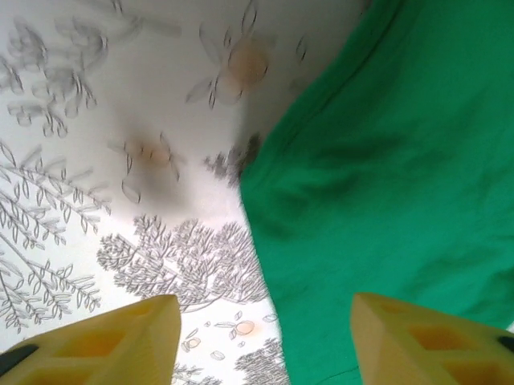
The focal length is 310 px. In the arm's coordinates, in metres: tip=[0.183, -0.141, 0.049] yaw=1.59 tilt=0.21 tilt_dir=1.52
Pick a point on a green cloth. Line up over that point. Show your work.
Green cloth: at (377, 190)
Going straight down, the gripper lands at: (243, 233)
Offset right in the picture ≈ 0.055 m
Offset up in the picture ≈ 0.016 m
Picture right, in the arm's axes = (cos(yaw), sin(yaw)) = (cos(1.59), sin(1.59)) = (-0.019, 1.000)
Picture up, in the arm's axes = (-sin(yaw), cos(yaw)) = (-1.000, -0.019)
Move = offset right · picture right + offset up · picture up = 0.055 · (-0.019, 1.000) + 0.016 · (-1.000, -0.019) = (-0.017, 0.055) m
Target = tip + move = (0.183, -0.141) + (-0.017, 0.055) = (0.166, -0.086) m
Length of the move = √((-0.017)² + 0.055²) = 0.058 m
Lined up before moving (within 0.02 m)? 0.058 ≥ 0.02, so no
